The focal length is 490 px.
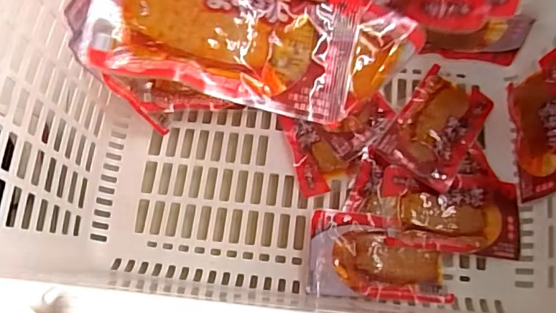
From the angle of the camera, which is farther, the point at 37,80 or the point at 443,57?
the point at 443,57

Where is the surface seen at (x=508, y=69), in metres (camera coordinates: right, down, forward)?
(0.209, -0.079, 0.442)

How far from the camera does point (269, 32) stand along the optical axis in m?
0.224

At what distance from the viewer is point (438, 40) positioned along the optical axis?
43.0 cm

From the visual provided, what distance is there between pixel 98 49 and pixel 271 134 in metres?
0.238

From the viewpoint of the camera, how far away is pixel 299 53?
0.749ft

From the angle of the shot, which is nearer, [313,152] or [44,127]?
[44,127]

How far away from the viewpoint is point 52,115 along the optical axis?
0.347 m

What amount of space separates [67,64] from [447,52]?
323 mm

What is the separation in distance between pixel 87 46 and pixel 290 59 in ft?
0.293

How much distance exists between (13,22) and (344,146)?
25.6cm

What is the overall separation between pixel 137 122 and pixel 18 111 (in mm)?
137

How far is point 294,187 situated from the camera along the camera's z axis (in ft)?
1.366

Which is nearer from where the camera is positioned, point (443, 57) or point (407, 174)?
point (407, 174)

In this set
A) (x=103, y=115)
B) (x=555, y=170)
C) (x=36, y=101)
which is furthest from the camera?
(x=103, y=115)

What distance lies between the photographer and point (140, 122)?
446 millimetres

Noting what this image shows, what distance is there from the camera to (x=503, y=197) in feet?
1.317

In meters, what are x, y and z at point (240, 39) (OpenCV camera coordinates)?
(-0.017, -0.053, 0.219)

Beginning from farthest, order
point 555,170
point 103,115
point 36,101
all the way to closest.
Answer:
1. point 103,115
2. point 555,170
3. point 36,101

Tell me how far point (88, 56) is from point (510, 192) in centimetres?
34.5

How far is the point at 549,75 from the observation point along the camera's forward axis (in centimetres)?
38.8

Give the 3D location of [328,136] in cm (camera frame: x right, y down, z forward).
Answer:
(4.3, -1.7, 41.1)

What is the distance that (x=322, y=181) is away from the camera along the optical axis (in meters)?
0.410
